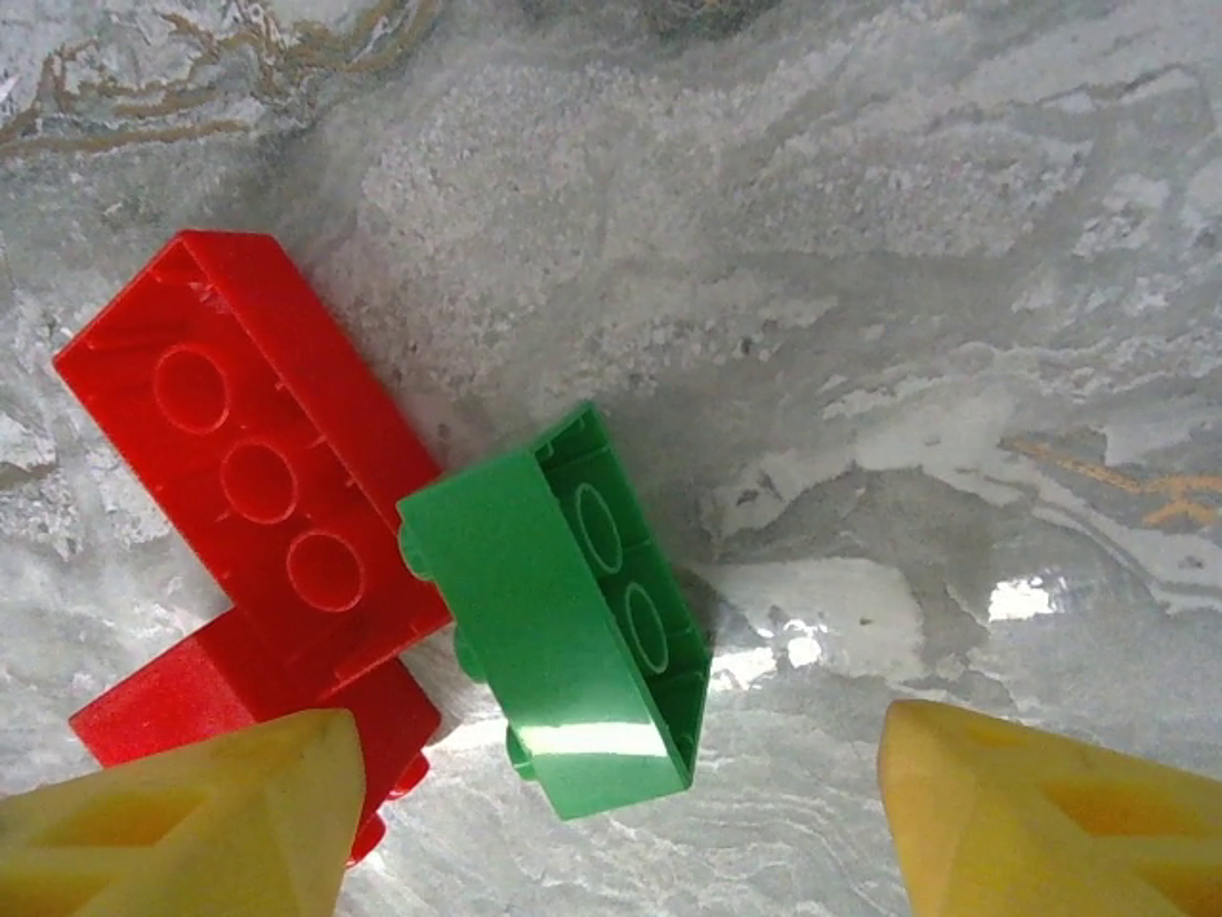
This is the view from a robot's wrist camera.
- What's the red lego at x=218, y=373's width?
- 3.6cm
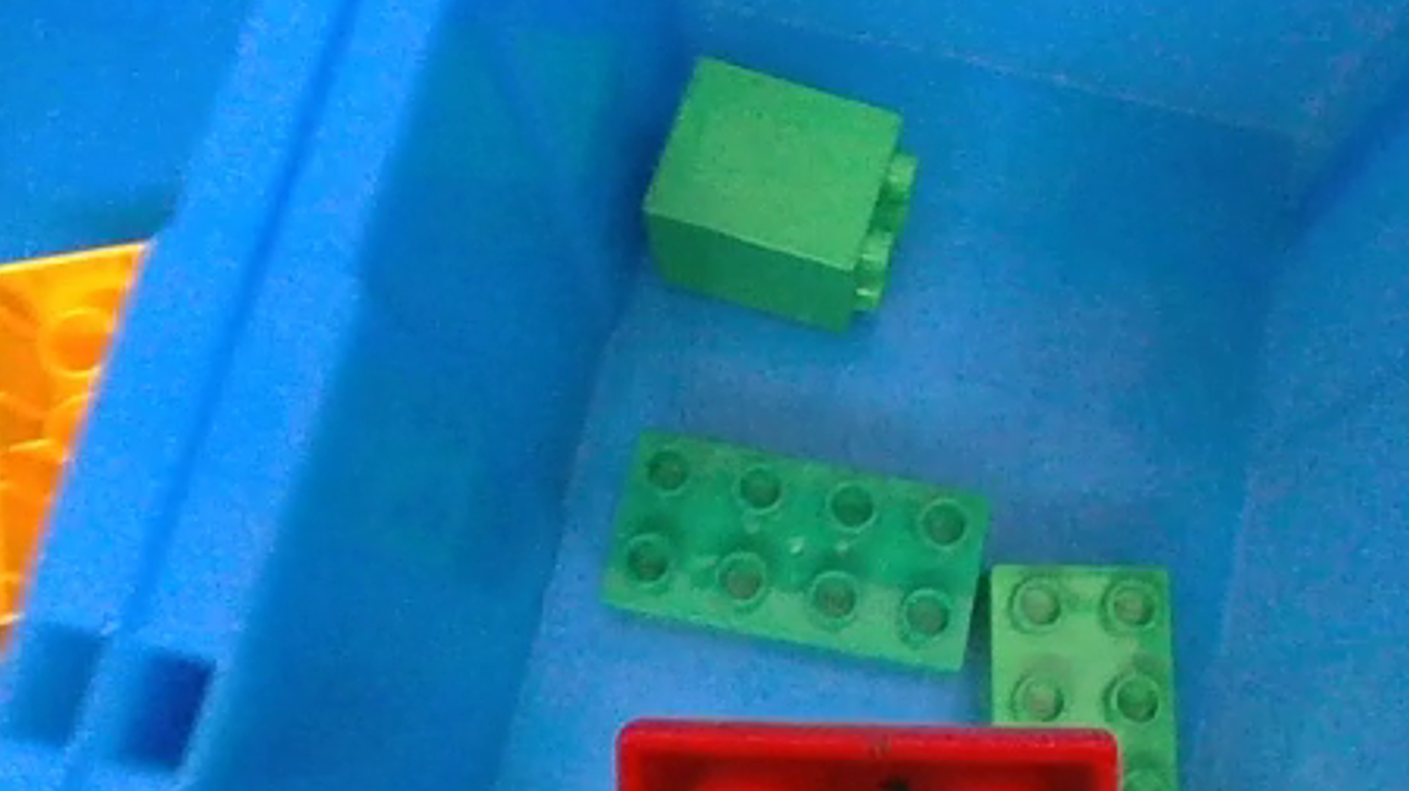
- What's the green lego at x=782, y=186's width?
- 4.5cm
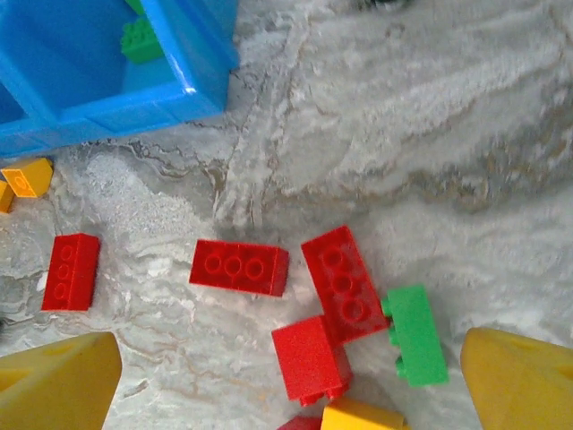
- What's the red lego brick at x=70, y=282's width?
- 3.9cm
